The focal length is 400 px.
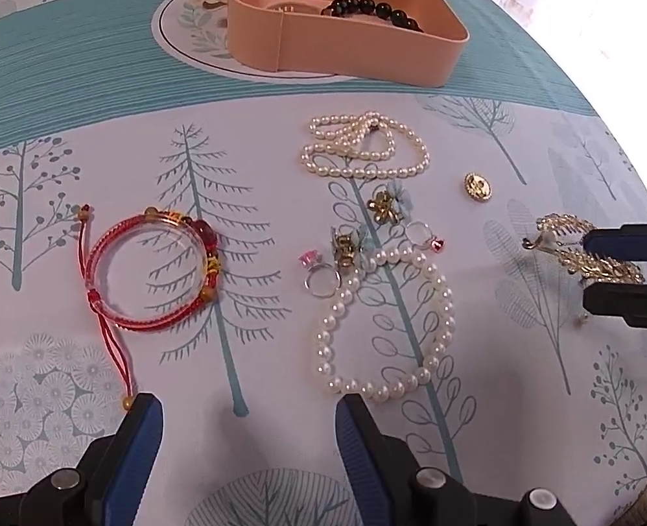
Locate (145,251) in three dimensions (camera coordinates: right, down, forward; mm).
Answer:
(-85, -7, 178)

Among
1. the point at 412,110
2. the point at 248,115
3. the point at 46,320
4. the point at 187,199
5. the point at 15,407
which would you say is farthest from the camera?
the point at 412,110

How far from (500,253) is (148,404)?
202mm

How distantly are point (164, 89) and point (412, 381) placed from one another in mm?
228

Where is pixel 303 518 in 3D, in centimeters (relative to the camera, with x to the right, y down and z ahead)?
(-0.4, 10.5, 14.1)

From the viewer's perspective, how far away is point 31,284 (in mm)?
158

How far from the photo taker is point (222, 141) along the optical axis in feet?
0.71

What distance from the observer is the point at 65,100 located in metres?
0.21

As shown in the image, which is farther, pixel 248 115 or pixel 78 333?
pixel 248 115

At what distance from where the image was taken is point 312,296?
185 mm

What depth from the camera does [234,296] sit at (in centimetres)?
17.7

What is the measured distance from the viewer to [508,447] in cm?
17.1

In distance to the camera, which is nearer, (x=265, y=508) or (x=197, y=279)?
(x=265, y=508)

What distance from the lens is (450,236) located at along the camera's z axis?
0.22 meters

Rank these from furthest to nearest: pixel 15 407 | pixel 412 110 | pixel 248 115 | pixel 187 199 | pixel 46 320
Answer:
1. pixel 412 110
2. pixel 248 115
3. pixel 187 199
4. pixel 46 320
5. pixel 15 407

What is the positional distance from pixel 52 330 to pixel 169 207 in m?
0.09

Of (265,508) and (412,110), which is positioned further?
(412,110)

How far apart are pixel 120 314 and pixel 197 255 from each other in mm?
46

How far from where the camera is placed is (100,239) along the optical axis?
6.78 inches

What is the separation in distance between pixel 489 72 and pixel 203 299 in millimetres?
323

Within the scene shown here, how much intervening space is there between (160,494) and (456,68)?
36.7cm

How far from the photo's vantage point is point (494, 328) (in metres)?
0.20

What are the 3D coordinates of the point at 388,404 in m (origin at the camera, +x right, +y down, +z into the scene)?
(0.031, 0.062, 0.170)
